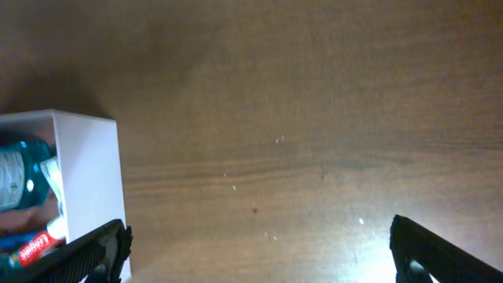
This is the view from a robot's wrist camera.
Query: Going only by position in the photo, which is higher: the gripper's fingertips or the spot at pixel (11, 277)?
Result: In the photo, the gripper's fingertips appear higher than the spot at pixel (11, 277).
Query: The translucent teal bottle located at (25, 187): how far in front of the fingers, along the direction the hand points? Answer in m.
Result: 0.156 metres forward.
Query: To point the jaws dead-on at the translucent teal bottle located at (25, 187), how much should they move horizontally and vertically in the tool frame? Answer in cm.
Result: You'd move 24.5 centimetres to the left and 9.0 centimetres down.
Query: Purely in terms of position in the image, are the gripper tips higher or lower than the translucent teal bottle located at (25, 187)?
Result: The gripper tips are lower in the image.
